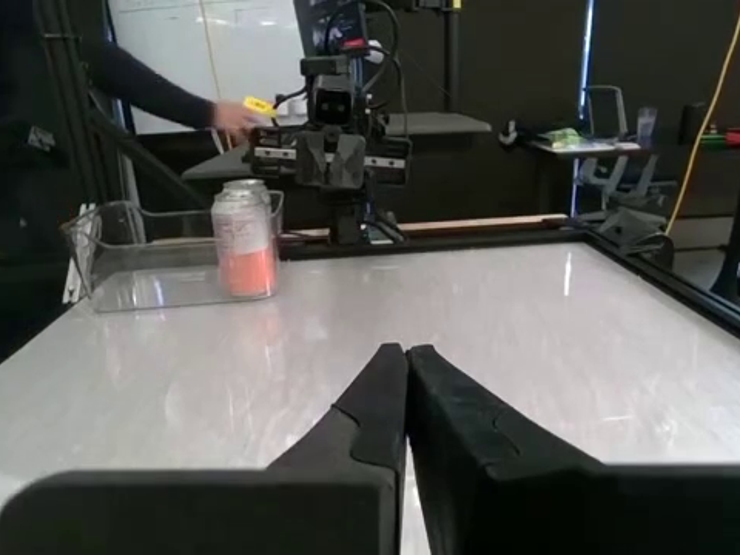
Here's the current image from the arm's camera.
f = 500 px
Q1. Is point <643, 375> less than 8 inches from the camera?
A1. no

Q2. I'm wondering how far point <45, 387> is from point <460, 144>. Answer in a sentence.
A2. The distance is about 42.0 inches.

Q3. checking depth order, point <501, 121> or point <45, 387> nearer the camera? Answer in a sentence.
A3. It's point <45, 387>.

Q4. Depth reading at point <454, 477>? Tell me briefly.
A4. Somewhere near 2.7 inches.

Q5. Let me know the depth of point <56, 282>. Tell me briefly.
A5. Roughly 30.9 inches from the viewpoint.

